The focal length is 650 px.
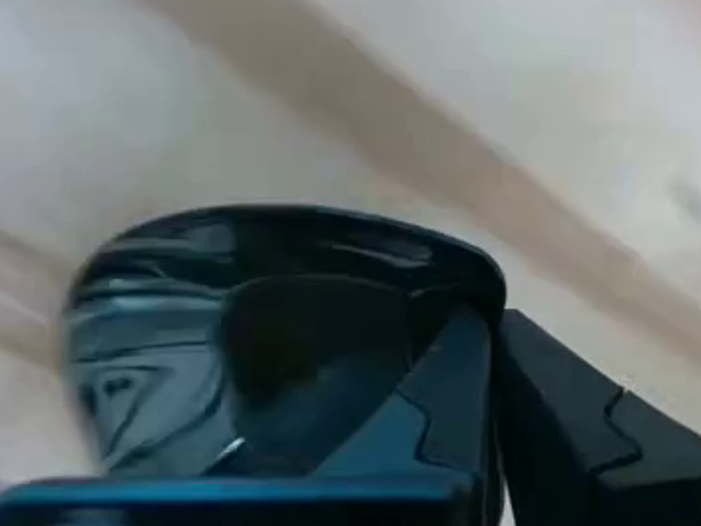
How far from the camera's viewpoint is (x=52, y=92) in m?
0.13

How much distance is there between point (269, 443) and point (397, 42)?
0.283ft

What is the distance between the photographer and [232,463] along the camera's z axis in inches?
5.65

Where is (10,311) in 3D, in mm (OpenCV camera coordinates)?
(-72, 10, 150)

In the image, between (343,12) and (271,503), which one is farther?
(343,12)

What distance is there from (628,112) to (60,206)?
0.12 metres

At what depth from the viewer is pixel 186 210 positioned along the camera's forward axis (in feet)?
0.46

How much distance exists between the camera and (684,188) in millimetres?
139

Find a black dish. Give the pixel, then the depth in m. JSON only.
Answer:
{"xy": [255, 347], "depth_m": 0.138}

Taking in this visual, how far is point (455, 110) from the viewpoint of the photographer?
0.438ft

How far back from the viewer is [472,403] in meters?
0.07

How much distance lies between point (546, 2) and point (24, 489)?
123 millimetres

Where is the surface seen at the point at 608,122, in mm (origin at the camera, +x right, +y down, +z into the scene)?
(56, -31, 134)

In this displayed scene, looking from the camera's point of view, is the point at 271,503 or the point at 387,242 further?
the point at 387,242

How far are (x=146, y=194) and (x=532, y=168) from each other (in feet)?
0.27

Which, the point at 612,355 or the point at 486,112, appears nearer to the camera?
the point at 486,112

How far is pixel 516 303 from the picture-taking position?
150 mm

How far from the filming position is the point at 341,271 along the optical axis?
0.423 feet
